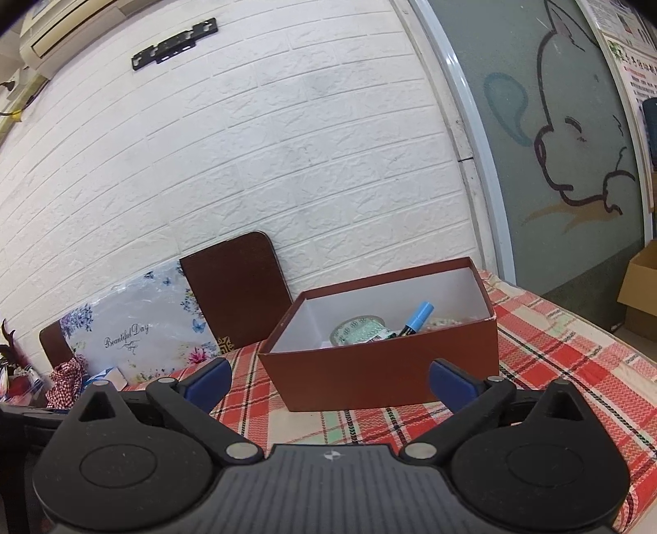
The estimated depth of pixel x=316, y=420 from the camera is 37 cm.
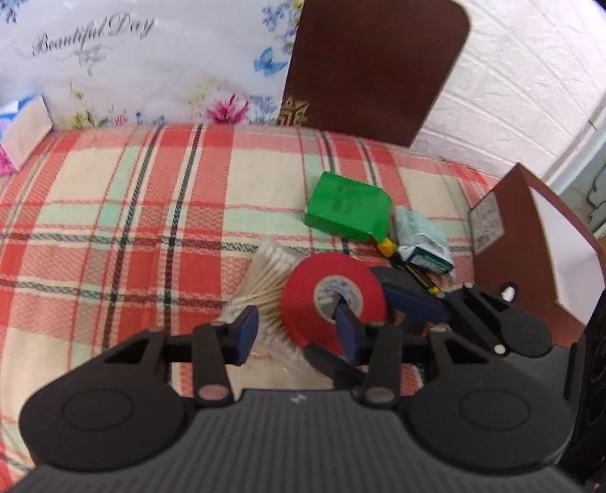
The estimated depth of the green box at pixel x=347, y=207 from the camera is 25 cm.
